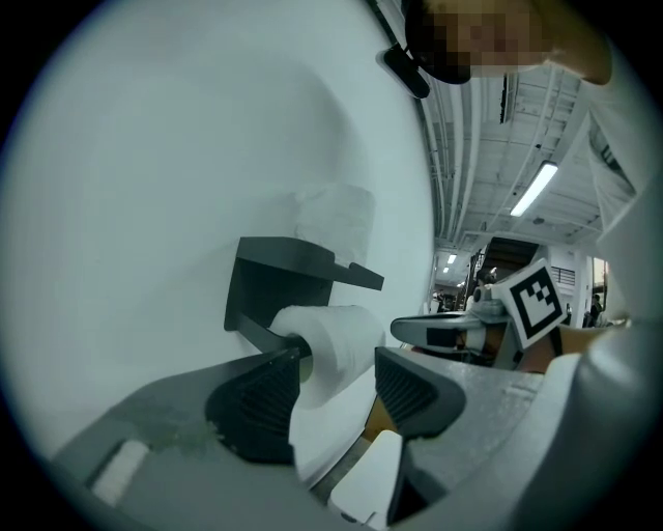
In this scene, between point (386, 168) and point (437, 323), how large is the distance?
0.442 m

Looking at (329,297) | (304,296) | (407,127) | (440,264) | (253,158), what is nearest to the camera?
(253,158)

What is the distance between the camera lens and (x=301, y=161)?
0.599ft

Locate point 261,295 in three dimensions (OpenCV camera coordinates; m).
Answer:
(-0.084, 0.034, 0.170)

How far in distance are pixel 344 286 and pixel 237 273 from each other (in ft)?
0.695

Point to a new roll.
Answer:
[334, 216]

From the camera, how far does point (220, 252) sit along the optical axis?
12.9 cm

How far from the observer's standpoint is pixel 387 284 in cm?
55.2

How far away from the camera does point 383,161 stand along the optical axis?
387 mm

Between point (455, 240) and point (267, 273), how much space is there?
4140 mm

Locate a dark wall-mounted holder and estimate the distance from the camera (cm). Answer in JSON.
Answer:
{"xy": [271, 278], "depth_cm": 17.9}

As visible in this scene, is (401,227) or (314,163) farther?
(401,227)

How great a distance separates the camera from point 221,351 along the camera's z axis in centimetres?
13.6

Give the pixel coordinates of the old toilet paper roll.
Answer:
[334,344]

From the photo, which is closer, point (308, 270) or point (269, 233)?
point (308, 270)

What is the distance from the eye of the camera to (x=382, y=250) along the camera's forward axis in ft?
1.501

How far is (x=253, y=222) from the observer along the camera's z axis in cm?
15.1

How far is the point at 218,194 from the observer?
0.117 meters

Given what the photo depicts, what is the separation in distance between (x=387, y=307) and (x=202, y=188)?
0.640 meters

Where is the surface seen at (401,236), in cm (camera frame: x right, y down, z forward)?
(27.9, -12.1, 61.6)
